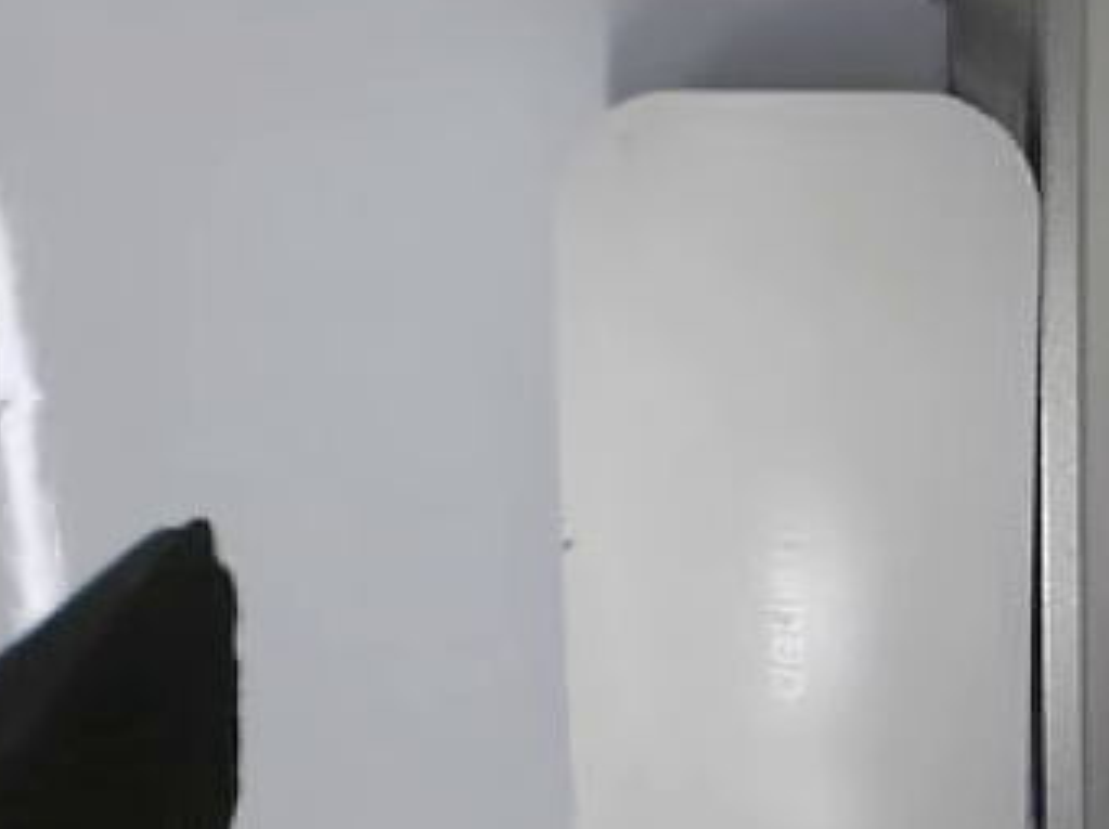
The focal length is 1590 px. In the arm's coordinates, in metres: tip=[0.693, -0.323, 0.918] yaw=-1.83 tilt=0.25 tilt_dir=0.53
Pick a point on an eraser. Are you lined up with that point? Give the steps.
Eraser: pixel (795, 541)
Where the gripper would land: (782, 312)
Gap right in the image ≈ 0.002 m
Gap up in the image ≈ -0.032 m
Image right, in the arm's axes = (cos(yaw), sin(yaw)) = (cos(-1.83), sin(-1.83)) = (-0.256, -0.967)
Image up, in the arm's axes = (-sin(yaw), cos(yaw)) = (0.967, -0.256)
Move = gap right · image right + gap up · image up = 0.002 · (-0.256, -0.967) + (-0.032) · (0.967, -0.256) = (-0.031, 0.006) m
Goal = tip + move = (0.693, -0.323) + (-0.031, 0.006) = (0.662, -0.317) m
Length of the move = √((-0.031)² + 0.006²) = 0.032 m
Lined up (within 0.02 m)? 0.032 ≥ 0.02, so no
